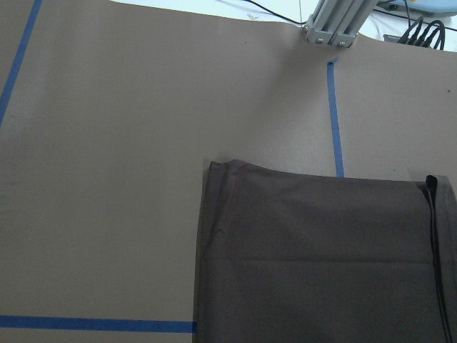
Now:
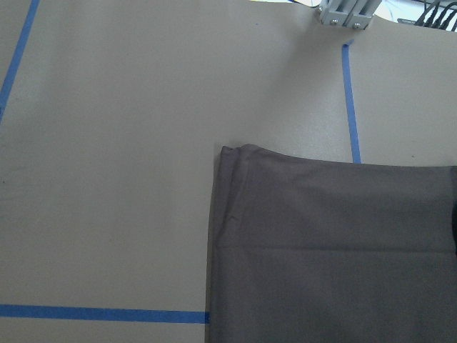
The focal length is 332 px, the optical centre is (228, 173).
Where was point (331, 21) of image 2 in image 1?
[317, 40]
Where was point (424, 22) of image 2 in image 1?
[408, 38]
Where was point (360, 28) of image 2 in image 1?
[345, 46]
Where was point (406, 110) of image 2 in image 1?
[388, 125]
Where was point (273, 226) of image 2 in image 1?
[259, 239]
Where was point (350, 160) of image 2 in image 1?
[334, 174]
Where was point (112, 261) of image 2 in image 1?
[103, 273]
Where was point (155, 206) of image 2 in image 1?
[145, 219]
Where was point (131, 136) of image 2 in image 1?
[122, 152]
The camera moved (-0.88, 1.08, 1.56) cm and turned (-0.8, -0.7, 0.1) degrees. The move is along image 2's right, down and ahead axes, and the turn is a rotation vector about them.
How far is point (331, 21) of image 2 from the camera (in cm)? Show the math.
Same point in image 1: (317, 40)
Lens distortion: small
With the camera's turn undone = (317, 40) rotated by (0.8, 0.7, -0.1) degrees = (322, 34)
Disparity in y = 34 - 21 = 13 px
Pixels from centre = 34 - 173 = -139 px
Depth = (focal length × move down - pixels from centre × move ahead) / disparity = (332 × 1.08 - (-139) × 1.56) / 13 = (358.56 - (-216.84)) / 13 = 575.4 / 13 = 44.3 cm
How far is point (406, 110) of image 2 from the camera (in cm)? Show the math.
Same point in image 1: (388, 125)
Lens distortion: small
With the camera's turn undone = (388, 125) rotated by (0.8, 0.7, -0.1) degrees = (393, 120)
Disparity in x = 393 - 406 = -13 px
Pixels from centre = 393 - 228 = 165 px
Depth = (focal length × move right - pixels from centre × move ahead) / disparity = (332 × (-0.88) - 165 × 1.56) / (-13) = (-292.16 - 257.4) / (-13) = -549.56 / (-13) = 42.3 cm
